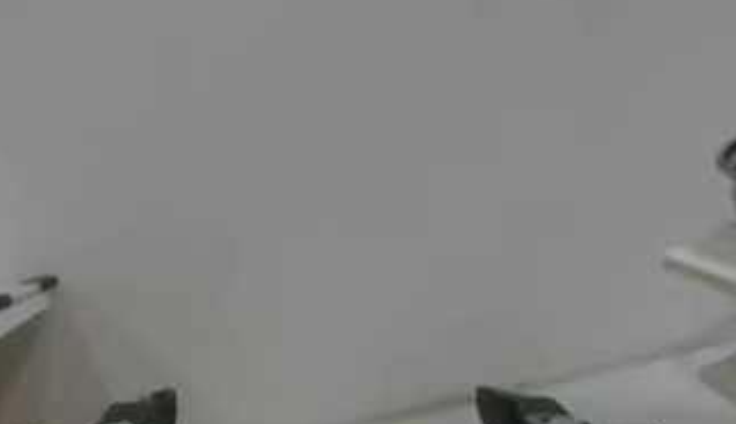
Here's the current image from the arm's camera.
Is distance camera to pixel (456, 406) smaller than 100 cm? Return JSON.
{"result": true}
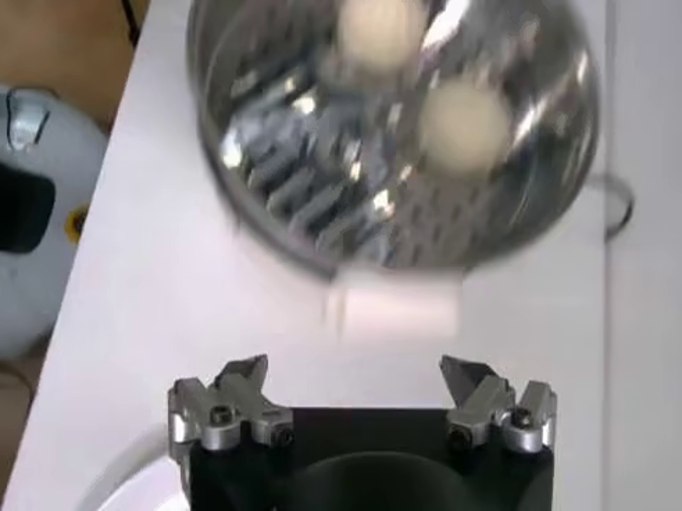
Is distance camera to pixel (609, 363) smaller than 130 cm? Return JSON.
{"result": true}
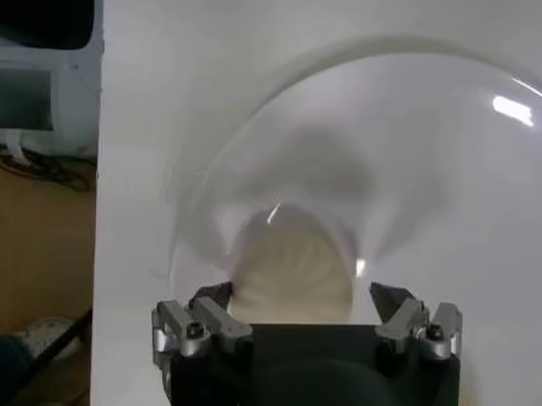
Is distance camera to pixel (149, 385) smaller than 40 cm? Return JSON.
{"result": true}
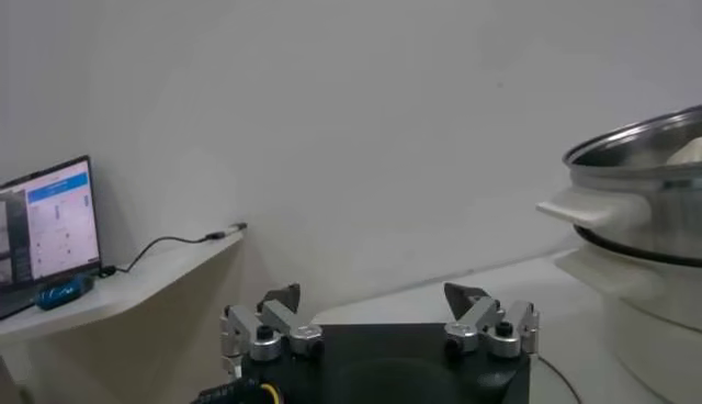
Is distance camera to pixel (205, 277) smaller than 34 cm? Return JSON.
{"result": false}
